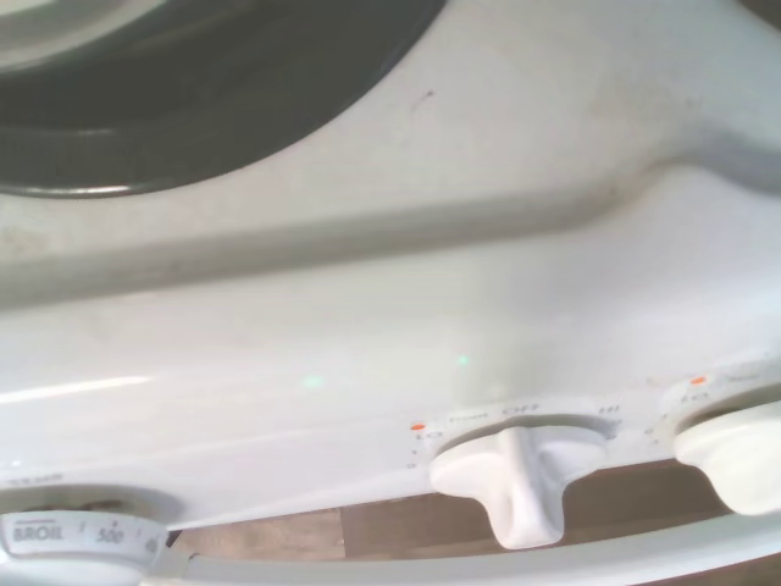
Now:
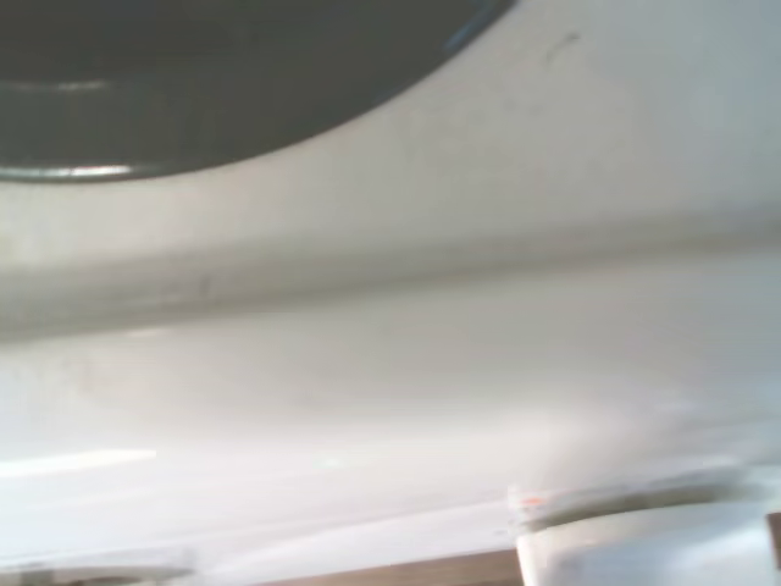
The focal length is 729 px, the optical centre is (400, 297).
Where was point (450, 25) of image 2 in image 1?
[346, 86]
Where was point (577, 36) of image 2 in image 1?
[434, 93]
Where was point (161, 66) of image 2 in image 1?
[148, 118]
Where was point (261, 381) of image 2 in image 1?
[212, 327]
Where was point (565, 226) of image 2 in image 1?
[427, 223]
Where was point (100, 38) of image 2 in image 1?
[106, 99]
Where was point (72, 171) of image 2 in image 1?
[87, 190]
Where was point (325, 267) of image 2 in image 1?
[260, 253]
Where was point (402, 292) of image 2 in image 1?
[309, 268]
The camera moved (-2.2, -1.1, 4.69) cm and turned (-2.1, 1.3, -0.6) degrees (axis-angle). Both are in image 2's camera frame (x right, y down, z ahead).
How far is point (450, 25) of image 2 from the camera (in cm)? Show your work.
In image 1: (346, 86)
Lens distortion: small
Without the rotation = (346, 86) rotated by (2.1, -1.3, 0.6) degrees = (331, 56)
Disparity in x = 331 − 450 = -119 px
Pixels from centre = 331 − 400 = -69 px
Depth = (focal length × move right − pixels from centre × move ahead) / disparity = (729 × (-2.2) − (-69) × 4.69) / (-119) = (-1603.8 − (-323.61)) / (-119) = -1280.19 / (-119) = 10.8 cm
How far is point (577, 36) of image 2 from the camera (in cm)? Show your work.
In image 1: (434, 93)
Lens distortion: small
Without the rotation = (434, 93) rotated by (2.1, -1.3, 0.6) degrees = (420, 64)
Disparity in x = 420 − 577 = -157 px
Pixels from centre = 420 − 400 = 20 px
Depth = (focal length × move right − pixels from centre × move ahead) / disparity = (729 × (-2.2) − 20 × 4.69) / (-157) = (-1603.8 − 93.8) / (-157) = -1697.6 / (-157) = 10.8 cm
